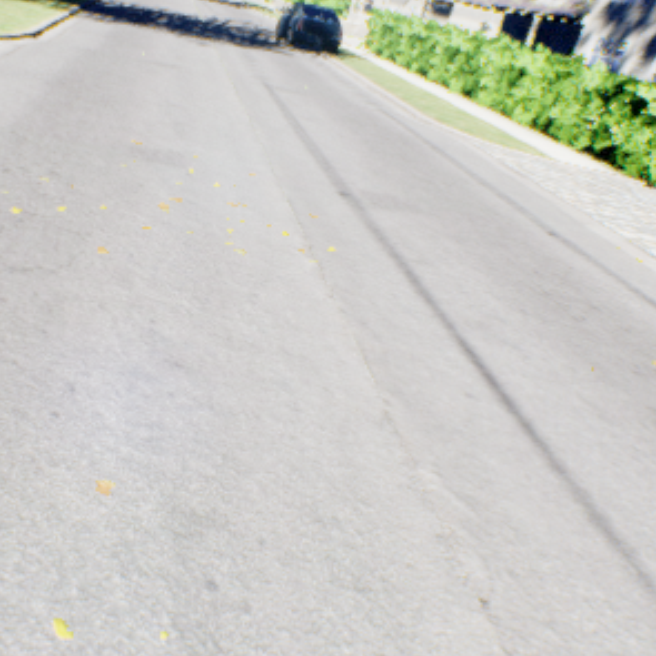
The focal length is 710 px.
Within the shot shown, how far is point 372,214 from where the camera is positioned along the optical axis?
324 inches

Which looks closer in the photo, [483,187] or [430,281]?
[430,281]

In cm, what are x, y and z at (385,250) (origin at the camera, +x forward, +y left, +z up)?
(718, -51, 79)

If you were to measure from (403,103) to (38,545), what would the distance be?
16.7 m

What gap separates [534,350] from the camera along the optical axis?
5917 millimetres

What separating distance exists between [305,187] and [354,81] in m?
13.8

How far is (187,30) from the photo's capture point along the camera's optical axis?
23841 mm

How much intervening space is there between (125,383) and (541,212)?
8.09 meters

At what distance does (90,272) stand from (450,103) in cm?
1723

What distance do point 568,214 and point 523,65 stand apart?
9925mm

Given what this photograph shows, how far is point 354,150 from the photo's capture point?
11334mm

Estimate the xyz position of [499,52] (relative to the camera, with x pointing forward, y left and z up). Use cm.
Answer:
(2086, -461, 782)

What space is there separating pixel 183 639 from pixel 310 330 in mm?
2776

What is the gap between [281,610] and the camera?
281cm

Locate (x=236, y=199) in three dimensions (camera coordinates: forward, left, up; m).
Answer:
(7.39, 0.99, 1.38)

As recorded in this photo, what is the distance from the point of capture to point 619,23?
3356 cm

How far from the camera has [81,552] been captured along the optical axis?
2688mm

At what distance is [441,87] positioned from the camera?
24174 mm

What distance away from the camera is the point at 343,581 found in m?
3.05

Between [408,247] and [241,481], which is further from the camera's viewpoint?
[408,247]

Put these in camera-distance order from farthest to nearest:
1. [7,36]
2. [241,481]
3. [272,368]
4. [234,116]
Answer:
1. [7,36]
2. [234,116]
3. [272,368]
4. [241,481]

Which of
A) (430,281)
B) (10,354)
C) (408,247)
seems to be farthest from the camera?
(408,247)

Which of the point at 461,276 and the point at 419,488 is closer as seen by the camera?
the point at 419,488
